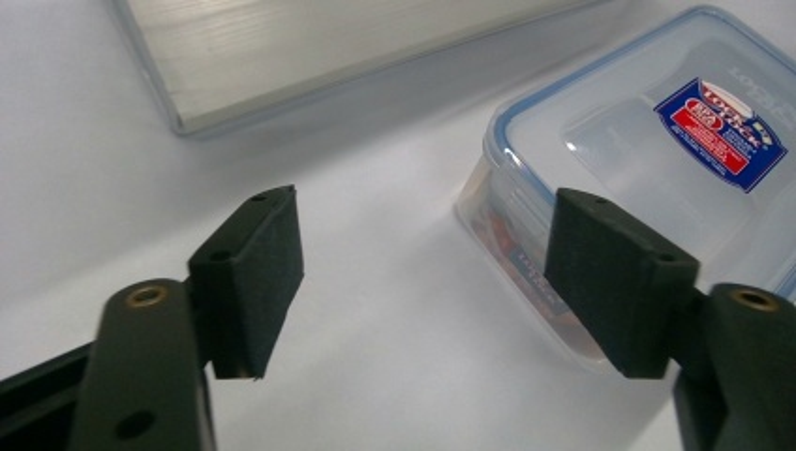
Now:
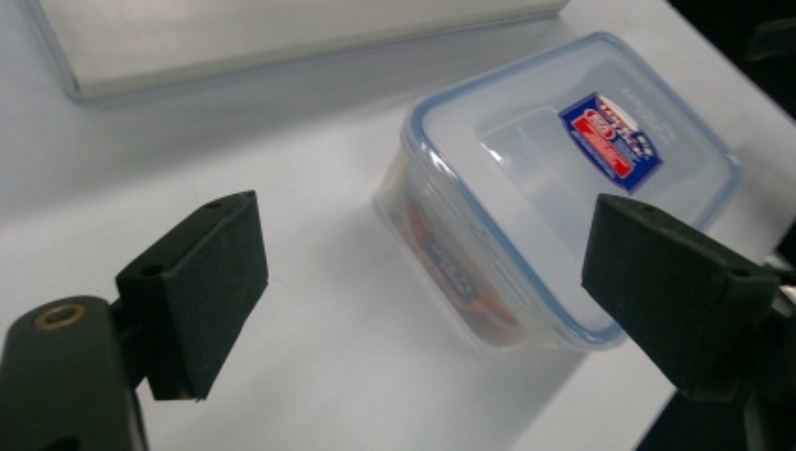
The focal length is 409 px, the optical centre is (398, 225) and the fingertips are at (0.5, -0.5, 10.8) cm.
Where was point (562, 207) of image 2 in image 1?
[654, 204]
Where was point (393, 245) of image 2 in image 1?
[477, 255]
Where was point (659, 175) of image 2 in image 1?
[781, 167]
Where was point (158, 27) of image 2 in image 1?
[243, 58]
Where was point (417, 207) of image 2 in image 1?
[502, 217]
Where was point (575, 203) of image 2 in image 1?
[671, 200]
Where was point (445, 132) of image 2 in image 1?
[529, 136]
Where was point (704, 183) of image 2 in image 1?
out of view
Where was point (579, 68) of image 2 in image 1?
[677, 51]
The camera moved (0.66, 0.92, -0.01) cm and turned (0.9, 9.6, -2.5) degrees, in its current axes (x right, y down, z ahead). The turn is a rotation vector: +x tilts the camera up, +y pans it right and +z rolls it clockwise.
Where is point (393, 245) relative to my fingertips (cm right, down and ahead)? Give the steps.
Same point in image 1: (477, 255)
Lens distortion: small
Without the rotation = (477, 255) rotated by (-0.9, -9.6, 2.5) degrees = (406, 263)
Parallax in y = 263 - 245 = 18 px
Pixels from centre = 263 - 225 = 38 px
Depth = (focal length * move down - pixels from centre * move ahead) / parallax = (409 * 0.92 - 38 * (-0.01)) / 18 = (376.28 - (-0.38)) / 18 = 376.66 / 18 = 20.9 cm
Right of the camera = (x - centre x) * depth / focal length = (393 - 398) * 20.9 / 409 = -0.3 cm
Down from the camera = (y - centre y) * depth / focal length = (245 - 225) * 20.9 / 409 = 1.0 cm
Offset = (right, down, depth) - fingertips = (-0.3, 1.0, 20.9) - (0.5, -0.5, 10.8) = (-0.8, 1.5, 10.1) cm
Would closing now pinch that exact spot? no
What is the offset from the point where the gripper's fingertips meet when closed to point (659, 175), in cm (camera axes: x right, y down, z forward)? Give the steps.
Same point in image 1: (781, 167)
Lens distortion: small
Without the rotation = (781, 167) rotated by (-0.9, -9.6, 2.5) degrees = (670, 194)
Parallax in y = 194 - 175 = 19 px
Pixels from centre = 194 - 225 = -31 px
Depth = (focal length * move down - pixels from centre * move ahead) / parallax = (409 * 0.92 - (-31) * (-0.01)) / 19 = (376.28 - 0.31) / 19 = 375.97 / 19 = 19.8 cm
Right of the camera ~ 12.8 cm
Down from the camera ~ -2.5 cm
Offset = (right, down, depth) - fingertips = (12.8, -2.5, 19.8) - (0.5, -0.5, 10.8) = (12.3, -2.0, 9.0) cm
Would closing now pinch that exact spot? no
